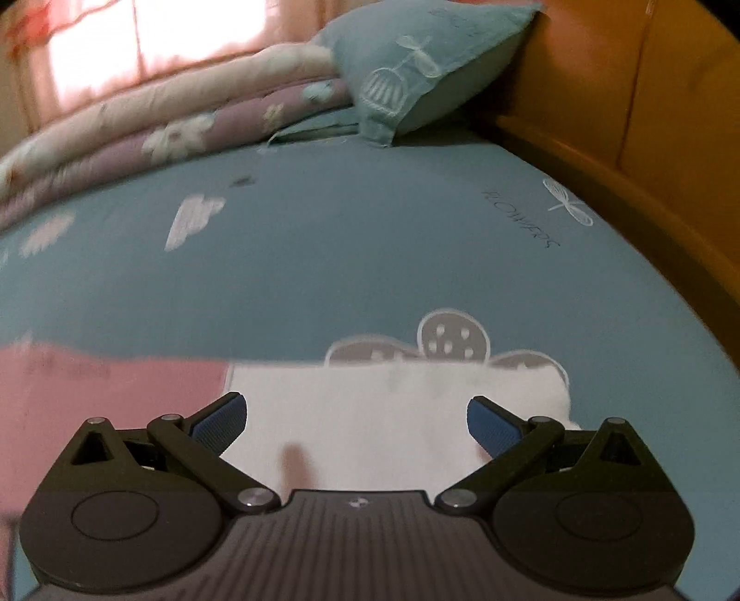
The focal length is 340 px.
From the camera, how far is the surface at (540, 441) (millimetres)? Digits only.
Answer: 74
distance camera the surface at (268, 389)
[millimetres] Digits only.
Answer: 183
Identify whichever of the surface at (239, 325) and the surface at (385, 380) lies farther from the camera.
Answer: surface at (239, 325)
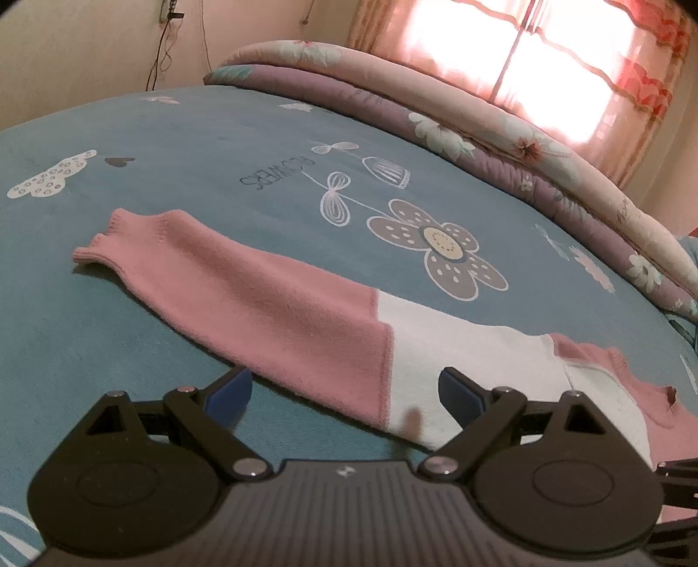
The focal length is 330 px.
From the camera, how far is the surface at (471, 175) (millimetres)? Digits only.
Answer: 704
distance camera the surface at (313, 233)
[millimetres] Digits only.
Answer: 283
Identify whichever of the surface at (289, 170) and the surface at (214, 330) lies farther from the camera.
Answer: surface at (289, 170)
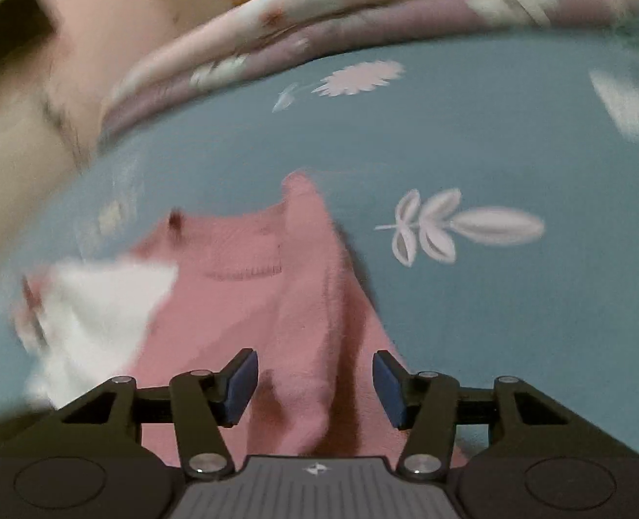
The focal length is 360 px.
From the camera, how far is the surface at (465, 241) (millimetres)? Digits only.
Answer: 233
distance camera the surface at (588, 326)
[millimetres] Digits only.
Answer: 158
Identify whichever of the surface at (63, 38) and the surface at (209, 255) lies farther from the camera.
Answer: surface at (63, 38)
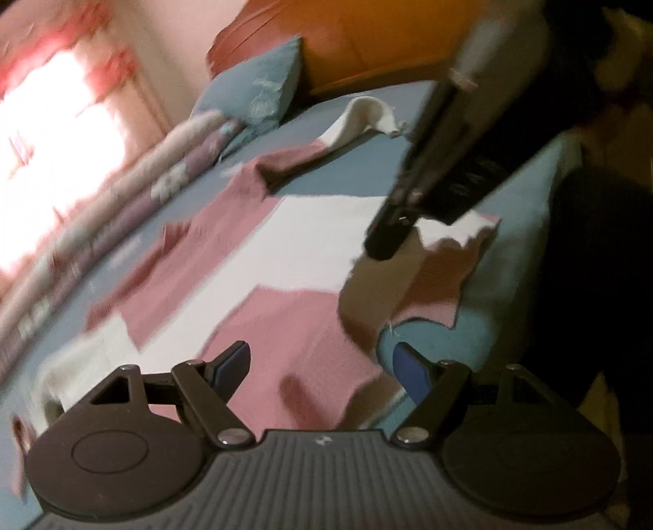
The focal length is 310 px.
From the camera, how far is the surface at (181, 381) (millimetres)? Digits only.
Answer: 81
distance camera the surface at (353, 356)
[millimetres] Digits only.
Answer: 178
Identify whichever of the surface at (216, 96) and the surface at (348, 62) lies farther from the camera.
Answer: surface at (216, 96)
